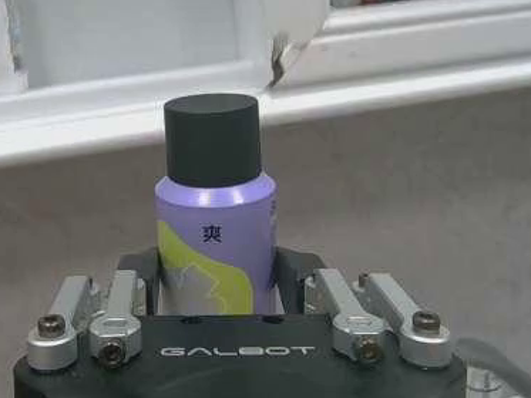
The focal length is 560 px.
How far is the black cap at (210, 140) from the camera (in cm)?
19.7
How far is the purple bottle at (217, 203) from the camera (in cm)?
19.9
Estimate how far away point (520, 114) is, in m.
0.56
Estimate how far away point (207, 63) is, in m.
0.50
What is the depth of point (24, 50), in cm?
46.9
